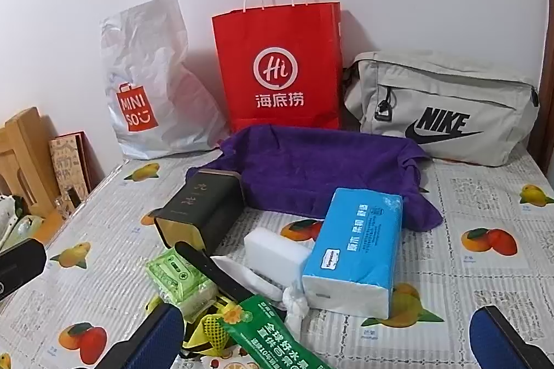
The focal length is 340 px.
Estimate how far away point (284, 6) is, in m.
0.525
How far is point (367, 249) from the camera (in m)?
0.351
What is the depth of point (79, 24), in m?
0.625
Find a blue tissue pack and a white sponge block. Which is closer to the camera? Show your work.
Blue tissue pack: at (348, 268), depth ≈ 33.3 cm
White sponge block: at (276, 256), depth ≈ 36.9 cm
Depths: 33.3 < 36.9
Closer to the camera: blue tissue pack
